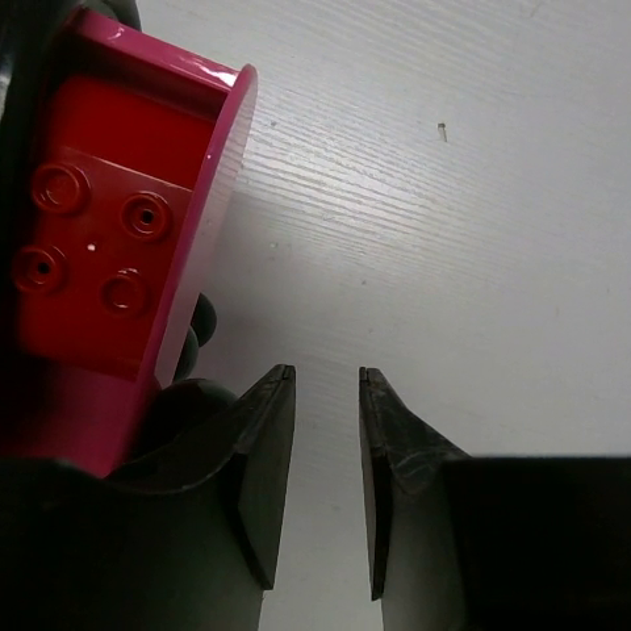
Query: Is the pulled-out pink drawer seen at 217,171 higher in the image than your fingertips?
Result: yes
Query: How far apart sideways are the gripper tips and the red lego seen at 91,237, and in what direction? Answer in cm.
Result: left 4.3 centimetres
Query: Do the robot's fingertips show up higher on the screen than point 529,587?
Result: yes
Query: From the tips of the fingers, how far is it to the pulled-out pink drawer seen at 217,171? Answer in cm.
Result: 6.9 centimetres
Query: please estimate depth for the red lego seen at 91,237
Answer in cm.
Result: 9.8 centimetres
